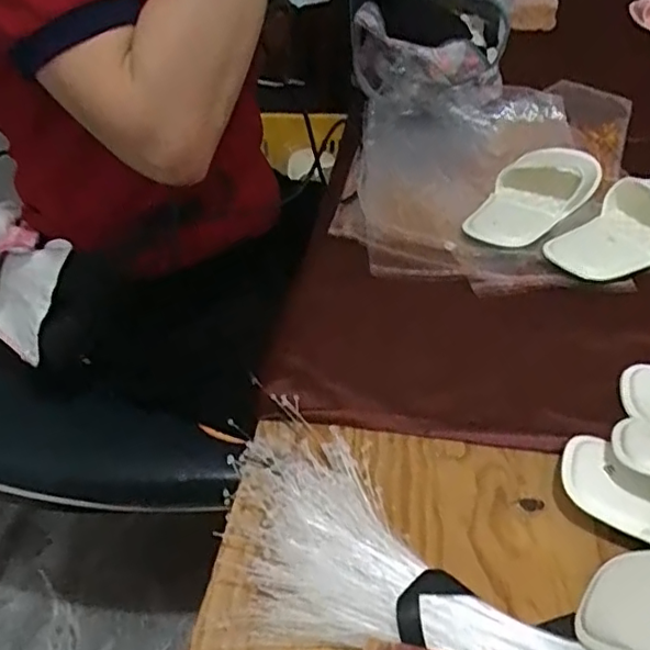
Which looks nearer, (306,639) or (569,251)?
(306,639)

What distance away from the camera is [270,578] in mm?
399

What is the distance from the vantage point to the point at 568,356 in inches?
22.36

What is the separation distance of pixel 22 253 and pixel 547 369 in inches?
20.11

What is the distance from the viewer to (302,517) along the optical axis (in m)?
0.42

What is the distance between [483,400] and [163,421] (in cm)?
35.8

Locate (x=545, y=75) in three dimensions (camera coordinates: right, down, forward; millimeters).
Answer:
(359, -407, 1044)

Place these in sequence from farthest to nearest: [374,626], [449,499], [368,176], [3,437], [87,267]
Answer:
[368,176] → [3,437] → [87,267] → [449,499] → [374,626]

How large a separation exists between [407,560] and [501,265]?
14.16 inches

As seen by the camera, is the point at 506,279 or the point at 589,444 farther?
the point at 506,279

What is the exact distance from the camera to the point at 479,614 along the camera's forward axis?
1.282 ft

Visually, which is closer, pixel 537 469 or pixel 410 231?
pixel 537 469

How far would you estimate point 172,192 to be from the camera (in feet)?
1.88

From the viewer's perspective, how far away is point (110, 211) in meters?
0.57

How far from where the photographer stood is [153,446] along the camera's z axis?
0.70 m

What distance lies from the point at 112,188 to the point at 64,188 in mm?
72

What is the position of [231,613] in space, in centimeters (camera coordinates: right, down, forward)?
(-5.8, 17.9, 39.9)

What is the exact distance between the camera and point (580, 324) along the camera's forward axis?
0.60 metres

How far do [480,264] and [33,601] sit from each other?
892 mm

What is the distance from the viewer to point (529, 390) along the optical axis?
0.54m

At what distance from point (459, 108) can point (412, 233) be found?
32.7cm

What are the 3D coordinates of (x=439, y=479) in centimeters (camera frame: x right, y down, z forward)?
(8.6, 11.5, 48.1)

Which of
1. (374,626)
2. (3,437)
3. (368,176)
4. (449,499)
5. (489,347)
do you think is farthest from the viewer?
(368,176)
